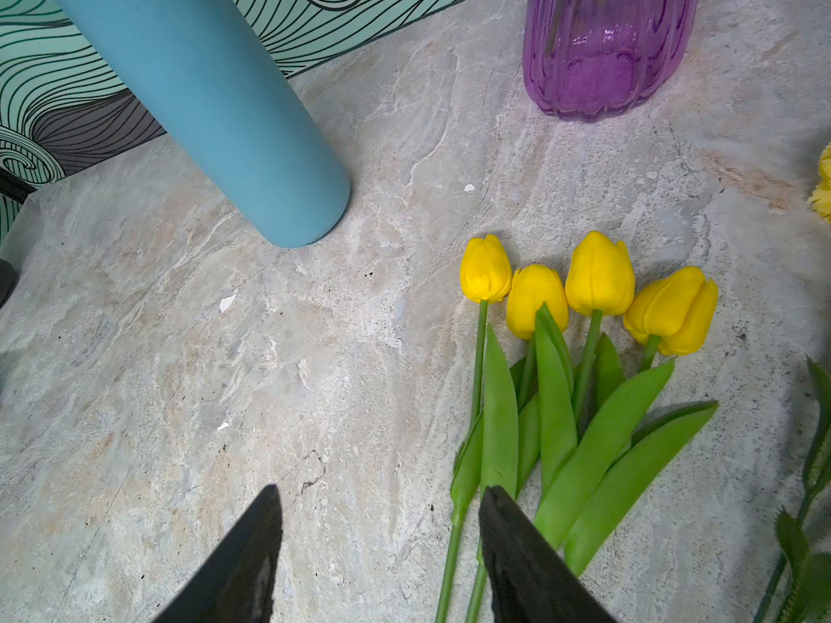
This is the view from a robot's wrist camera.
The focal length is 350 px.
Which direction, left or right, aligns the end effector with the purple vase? Right, as far as I can tell.
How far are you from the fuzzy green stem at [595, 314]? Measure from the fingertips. 0.173 m in a straight line.
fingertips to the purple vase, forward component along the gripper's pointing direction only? 0.218 m along the approach axis.
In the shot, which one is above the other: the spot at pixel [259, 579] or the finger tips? The finger tips appear above the spot at pixel [259, 579] in the shot.
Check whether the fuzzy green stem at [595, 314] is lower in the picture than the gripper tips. No.
